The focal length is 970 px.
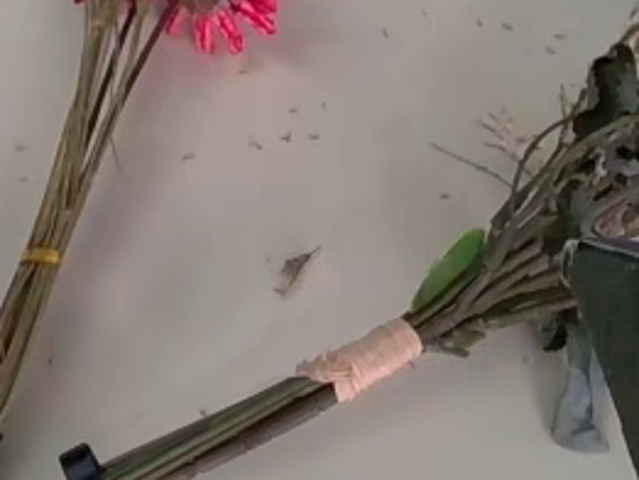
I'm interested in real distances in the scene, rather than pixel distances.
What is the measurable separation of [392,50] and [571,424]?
0.141 m

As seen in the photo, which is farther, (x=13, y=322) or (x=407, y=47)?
(x=407, y=47)

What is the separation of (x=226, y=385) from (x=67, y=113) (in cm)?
10.2

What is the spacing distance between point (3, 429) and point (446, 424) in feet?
0.378

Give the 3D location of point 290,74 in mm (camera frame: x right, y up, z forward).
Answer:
(-10, 56, 325)

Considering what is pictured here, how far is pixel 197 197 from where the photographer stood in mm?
291

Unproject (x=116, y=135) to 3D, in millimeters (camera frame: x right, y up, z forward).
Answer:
(-63, 33, 296)

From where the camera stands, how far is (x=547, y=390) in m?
0.276

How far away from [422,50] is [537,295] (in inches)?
4.41

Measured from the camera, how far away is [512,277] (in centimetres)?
26.4

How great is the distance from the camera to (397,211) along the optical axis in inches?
11.95

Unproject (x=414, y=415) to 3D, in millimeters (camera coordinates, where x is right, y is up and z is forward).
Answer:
(24, -46, 265)

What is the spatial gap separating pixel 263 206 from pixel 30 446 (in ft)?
0.327

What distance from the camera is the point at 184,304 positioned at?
0.886 ft

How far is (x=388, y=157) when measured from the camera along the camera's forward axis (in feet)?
1.033

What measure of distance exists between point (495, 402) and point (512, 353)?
1.7cm

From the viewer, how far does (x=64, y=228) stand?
26.0 cm

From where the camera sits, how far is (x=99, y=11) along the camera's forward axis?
0.942ft

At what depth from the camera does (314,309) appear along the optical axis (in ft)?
0.911
